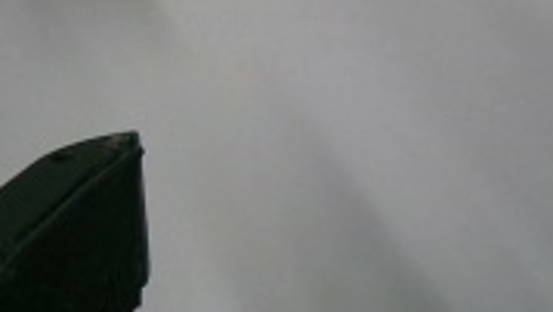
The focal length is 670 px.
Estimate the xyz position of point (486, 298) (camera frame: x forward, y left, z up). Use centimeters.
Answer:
(14.3, -4.6, -3.1)

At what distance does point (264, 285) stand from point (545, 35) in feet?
0.305

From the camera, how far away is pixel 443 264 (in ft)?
0.486

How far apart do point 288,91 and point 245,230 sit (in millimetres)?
38

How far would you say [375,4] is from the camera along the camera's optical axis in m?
0.180

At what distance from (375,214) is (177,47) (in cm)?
7.6

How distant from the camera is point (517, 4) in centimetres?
16.7

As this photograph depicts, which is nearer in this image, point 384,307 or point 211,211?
point 384,307

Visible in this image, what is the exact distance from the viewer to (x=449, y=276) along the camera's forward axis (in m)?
0.147

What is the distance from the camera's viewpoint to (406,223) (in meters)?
0.154

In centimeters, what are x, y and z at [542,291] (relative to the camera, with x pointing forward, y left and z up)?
(13.9, -5.7, -2.9)

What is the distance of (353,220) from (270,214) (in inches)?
0.81

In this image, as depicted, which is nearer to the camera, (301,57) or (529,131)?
(529,131)

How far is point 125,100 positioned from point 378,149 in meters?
0.072

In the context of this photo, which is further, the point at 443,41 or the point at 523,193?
the point at 443,41

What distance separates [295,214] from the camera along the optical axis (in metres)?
0.163

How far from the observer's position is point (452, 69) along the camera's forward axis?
16.6 cm

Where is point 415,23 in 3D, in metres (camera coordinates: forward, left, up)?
(0.174, -0.037, 0.035)

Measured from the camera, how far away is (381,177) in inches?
6.31

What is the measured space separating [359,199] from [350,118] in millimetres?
22

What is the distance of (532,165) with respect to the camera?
0.493ft
